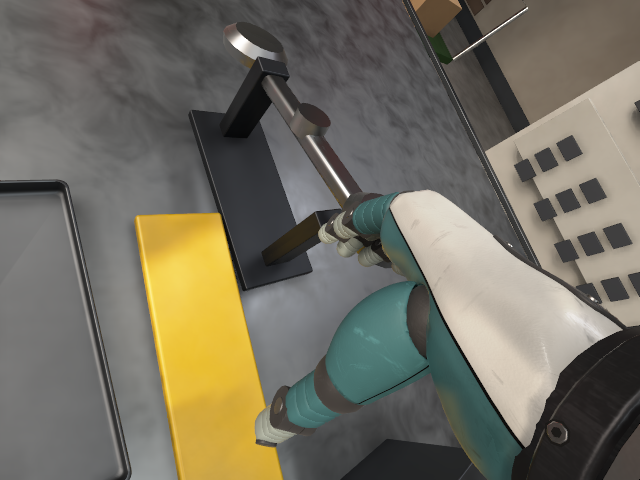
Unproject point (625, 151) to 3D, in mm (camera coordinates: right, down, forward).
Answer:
(1238, -359, 1331)

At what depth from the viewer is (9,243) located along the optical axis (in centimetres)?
27.2

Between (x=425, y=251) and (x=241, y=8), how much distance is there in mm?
636

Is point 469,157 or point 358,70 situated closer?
point 358,70

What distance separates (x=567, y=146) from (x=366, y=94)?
3.791 feet

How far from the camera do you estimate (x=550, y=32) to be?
12.688 ft

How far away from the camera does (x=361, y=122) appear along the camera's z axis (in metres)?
0.655

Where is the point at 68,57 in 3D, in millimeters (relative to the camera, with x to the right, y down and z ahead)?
(-276, -200, 360)

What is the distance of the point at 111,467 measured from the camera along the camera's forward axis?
0.259m

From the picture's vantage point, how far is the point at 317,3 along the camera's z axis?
0.726 m

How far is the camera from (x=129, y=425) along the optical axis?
0.277 metres

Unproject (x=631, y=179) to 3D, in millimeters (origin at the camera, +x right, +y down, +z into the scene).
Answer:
(1192, -232, 1257)

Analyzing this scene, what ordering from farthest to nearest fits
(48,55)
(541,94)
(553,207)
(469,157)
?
(541,94)
(553,207)
(469,157)
(48,55)

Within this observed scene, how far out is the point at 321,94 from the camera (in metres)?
0.610

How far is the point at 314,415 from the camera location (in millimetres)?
127

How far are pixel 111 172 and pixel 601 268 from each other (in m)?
1.731

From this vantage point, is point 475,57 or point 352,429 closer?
point 352,429

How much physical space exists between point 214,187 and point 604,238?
160.1 centimetres

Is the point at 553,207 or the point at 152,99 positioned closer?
the point at 152,99

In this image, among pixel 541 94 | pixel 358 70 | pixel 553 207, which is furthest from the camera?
pixel 541 94

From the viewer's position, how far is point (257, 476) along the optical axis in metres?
0.306

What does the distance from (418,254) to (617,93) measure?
1.790m

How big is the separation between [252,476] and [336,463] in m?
0.110
